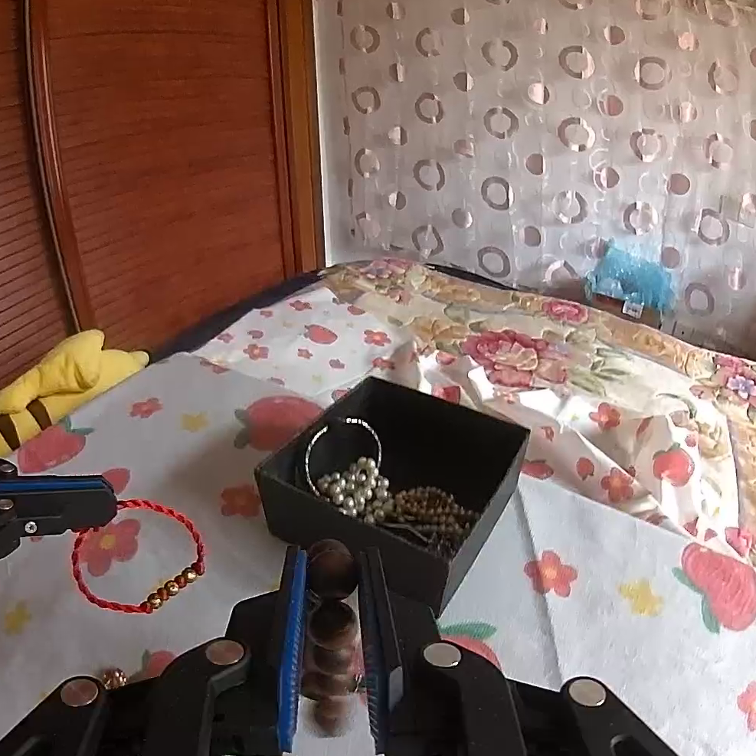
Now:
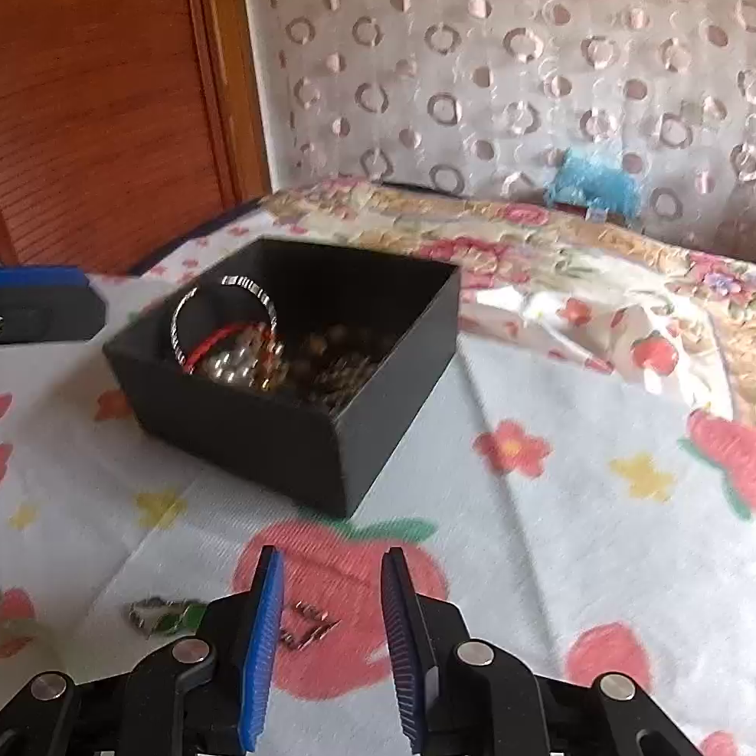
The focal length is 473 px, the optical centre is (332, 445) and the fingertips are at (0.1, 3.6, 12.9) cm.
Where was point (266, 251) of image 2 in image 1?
[373, 390]
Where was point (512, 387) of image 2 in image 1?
[554, 522]
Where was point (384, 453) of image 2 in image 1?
[463, 573]
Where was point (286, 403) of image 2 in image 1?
[406, 541]
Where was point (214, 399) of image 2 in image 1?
[344, 527]
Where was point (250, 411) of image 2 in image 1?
[374, 541]
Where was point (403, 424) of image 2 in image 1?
[477, 551]
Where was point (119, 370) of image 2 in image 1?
[262, 487]
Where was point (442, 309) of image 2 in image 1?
[514, 467]
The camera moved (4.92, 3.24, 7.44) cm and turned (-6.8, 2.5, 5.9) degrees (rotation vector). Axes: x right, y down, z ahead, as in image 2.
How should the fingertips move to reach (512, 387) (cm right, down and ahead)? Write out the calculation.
Same point in image 1: (554, 522)
Lens distortion: too large to triangulate
Depth by eye ≈ 23.2 cm
Right of the camera ≈ 9.4 cm
Down from the camera ≈ -3.0 cm
From the fingertips = (right, down, depth) - fingertips = (9.4, -3.0, 23.2) - (0.1, 3.6, 12.9) = (9.3, -6.6, 10.3) cm
Would the fingertips close on that exact spot? no
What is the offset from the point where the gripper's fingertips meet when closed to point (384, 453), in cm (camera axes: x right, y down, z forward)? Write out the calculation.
Same point in image 1: (463, 573)
Lens distortion: too large to triangulate
Depth by eye ≈ 19.6 cm
Right of the camera = (x - centre x) × depth / focal length = (384 - 332) × 19.6 / 473 = 2.2 cm
Down from the camera = (y - centre y) × depth / focal length = (453 - 445) × 19.6 / 473 = 0.3 cm
From the fingertips = (right, down, depth) - fingertips = (2.2, 0.3, 19.6) - (0.1, 3.6, 12.9) = (2.1, -3.3, 6.7) cm
Would the fingertips close on that exact spot? no
